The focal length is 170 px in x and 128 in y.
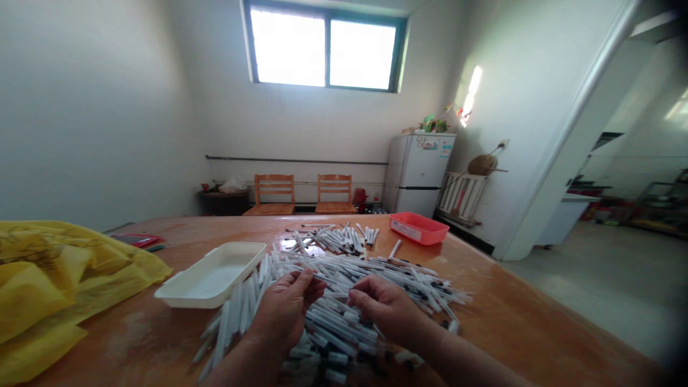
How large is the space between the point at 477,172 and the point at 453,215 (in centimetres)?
75.6

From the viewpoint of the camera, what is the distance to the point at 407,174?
6.682ft

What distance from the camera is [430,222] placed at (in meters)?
0.722

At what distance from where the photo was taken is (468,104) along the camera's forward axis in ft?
6.288

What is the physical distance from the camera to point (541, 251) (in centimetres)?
208.5

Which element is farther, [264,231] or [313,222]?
[313,222]

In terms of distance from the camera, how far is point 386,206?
2.525 metres

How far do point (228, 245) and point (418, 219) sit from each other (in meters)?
0.712

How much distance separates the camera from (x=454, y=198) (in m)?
2.169

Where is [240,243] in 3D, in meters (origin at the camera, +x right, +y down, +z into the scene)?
(-0.317, 0.181, 0.516)

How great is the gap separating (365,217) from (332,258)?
467 millimetres

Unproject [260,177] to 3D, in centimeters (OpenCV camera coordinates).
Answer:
(-99.4, -33.1, 200.9)

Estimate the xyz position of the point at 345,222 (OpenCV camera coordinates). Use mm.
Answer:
(-3, 151, 807)

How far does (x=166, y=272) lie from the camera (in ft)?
1.489

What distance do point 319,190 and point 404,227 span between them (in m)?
1.720

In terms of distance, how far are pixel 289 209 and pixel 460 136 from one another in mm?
2333

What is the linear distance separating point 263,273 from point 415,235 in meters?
0.496

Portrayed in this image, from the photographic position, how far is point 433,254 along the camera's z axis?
559 mm

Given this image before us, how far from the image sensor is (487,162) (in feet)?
5.527
